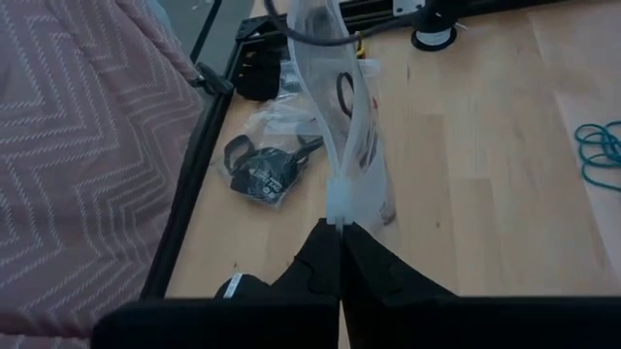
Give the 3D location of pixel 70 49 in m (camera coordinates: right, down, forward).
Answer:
(-0.697, -0.367, 0.893)

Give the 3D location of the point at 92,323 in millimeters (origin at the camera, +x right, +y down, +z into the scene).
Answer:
(-629, 419, 889)

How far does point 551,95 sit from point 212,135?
1.552 feet

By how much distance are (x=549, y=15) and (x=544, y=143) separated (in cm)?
23.0

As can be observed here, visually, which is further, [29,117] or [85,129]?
[85,129]

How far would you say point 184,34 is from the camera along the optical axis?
2.284 meters

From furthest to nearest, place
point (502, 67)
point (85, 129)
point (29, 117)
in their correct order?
point (85, 129), point (29, 117), point (502, 67)

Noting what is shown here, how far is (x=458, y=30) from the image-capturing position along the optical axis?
19.10 inches

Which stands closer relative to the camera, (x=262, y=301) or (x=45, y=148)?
(x=262, y=301)

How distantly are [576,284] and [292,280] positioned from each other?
334mm

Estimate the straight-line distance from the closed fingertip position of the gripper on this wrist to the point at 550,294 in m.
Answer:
0.283

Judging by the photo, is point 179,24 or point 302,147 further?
point 179,24

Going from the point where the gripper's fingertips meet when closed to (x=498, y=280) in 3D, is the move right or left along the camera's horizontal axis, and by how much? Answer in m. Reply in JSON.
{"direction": "right", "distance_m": 0.168}

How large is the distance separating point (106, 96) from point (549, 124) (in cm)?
115.8

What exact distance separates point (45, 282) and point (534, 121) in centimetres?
108.8

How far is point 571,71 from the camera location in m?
0.392

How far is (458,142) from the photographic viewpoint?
1.263 feet

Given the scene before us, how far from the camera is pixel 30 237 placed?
79.4cm

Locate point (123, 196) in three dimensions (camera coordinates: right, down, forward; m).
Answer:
(-0.634, 0.064, 1.048)

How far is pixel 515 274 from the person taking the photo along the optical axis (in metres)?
0.297

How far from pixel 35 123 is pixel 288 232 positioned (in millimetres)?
841

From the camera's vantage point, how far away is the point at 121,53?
106.5 centimetres

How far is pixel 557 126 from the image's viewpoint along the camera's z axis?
1.181 feet

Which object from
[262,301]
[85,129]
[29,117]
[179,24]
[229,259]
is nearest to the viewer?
[262,301]

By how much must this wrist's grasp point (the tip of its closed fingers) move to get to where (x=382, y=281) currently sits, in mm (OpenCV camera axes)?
(4, 2, -45)

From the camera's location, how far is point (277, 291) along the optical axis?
6.0 centimetres

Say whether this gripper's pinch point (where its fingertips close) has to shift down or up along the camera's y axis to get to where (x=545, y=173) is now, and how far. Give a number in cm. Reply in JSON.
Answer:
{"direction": "up", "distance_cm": 2.4}
